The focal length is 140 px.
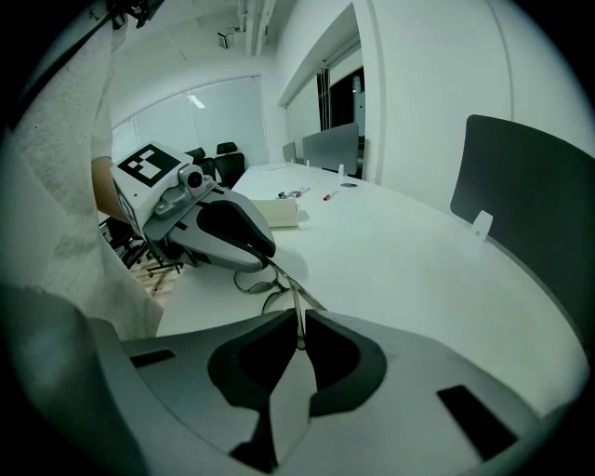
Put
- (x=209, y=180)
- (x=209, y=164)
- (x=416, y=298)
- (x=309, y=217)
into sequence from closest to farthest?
(x=416, y=298)
(x=209, y=180)
(x=309, y=217)
(x=209, y=164)

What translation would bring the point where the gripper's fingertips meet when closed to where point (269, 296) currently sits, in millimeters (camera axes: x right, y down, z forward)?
(-27, 10, 39)

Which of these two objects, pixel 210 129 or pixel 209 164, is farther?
pixel 210 129

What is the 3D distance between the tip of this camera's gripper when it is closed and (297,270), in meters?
0.07

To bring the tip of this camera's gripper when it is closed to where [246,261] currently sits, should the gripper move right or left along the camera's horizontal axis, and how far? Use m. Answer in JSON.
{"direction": "left", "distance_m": 0.041}

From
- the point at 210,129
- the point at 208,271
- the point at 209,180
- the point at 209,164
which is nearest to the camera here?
the point at 209,180

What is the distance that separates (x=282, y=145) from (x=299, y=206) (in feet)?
8.12

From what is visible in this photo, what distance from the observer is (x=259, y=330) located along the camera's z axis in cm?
7.0

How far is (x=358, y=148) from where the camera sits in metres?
0.53

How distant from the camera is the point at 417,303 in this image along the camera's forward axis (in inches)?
4.52

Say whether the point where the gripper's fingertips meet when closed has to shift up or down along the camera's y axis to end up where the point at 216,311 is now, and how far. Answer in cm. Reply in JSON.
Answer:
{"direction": "down", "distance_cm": 2.6}

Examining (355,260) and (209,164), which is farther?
(209,164)

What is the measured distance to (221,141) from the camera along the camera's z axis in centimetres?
186.8

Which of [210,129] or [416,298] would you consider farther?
[210,129]

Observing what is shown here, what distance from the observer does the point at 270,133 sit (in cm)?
205.7

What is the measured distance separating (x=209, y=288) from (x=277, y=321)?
0.12 m

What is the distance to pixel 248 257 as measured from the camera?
0.12 meters

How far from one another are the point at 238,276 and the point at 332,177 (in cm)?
65.8

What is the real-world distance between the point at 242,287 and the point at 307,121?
1950 millimetres

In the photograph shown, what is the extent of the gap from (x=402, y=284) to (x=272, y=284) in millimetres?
152

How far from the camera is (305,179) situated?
0.65 m

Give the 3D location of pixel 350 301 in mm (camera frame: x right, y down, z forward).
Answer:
(51, 64, 132)

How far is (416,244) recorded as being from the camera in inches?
7.55

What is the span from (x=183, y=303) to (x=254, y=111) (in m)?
2.79

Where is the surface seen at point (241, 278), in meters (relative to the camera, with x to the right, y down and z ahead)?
(-0.075, 0.051, 0.169)

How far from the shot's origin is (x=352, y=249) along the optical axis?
0.657ft

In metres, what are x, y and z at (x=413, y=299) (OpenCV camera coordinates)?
(0.122, 0.066, 0.120)
